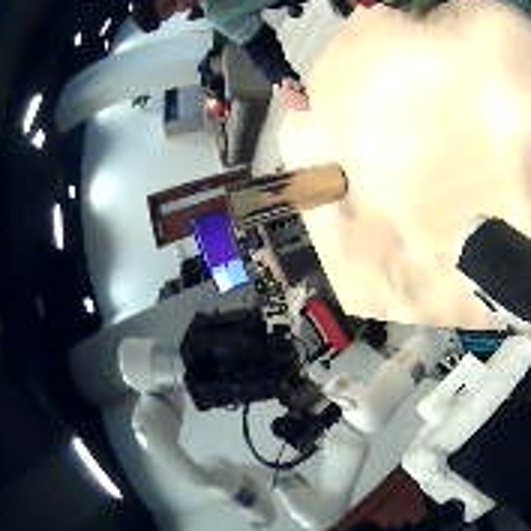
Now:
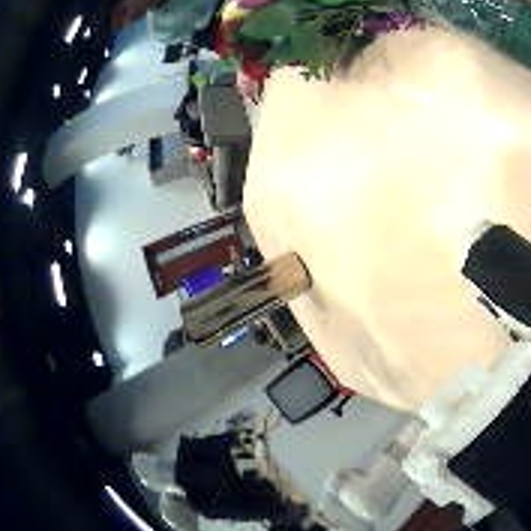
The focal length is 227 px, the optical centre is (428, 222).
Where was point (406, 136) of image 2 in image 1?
[466, 58]
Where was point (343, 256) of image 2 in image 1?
[392, 154]
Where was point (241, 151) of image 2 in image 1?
[260, 107]
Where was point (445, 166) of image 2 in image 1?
[490, 75]
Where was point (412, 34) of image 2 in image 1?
[478, 1]
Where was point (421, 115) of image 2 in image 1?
[478, 46]
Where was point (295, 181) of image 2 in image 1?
[356, 98]
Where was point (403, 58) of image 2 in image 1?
[469, 16]
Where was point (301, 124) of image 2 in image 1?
[374, 52]
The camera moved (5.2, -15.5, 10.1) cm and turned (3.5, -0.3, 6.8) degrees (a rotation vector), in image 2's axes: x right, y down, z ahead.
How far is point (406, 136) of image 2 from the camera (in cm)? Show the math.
Same point in image 1: (466, 58)
Lens distortion: too large to triangulate
Depth ≈ 21.3 cm
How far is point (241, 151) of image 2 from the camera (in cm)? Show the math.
Same point in image 1: (260, 107)
Lens distortion: too large to triangulate
Depth ≈ 219.1 cm
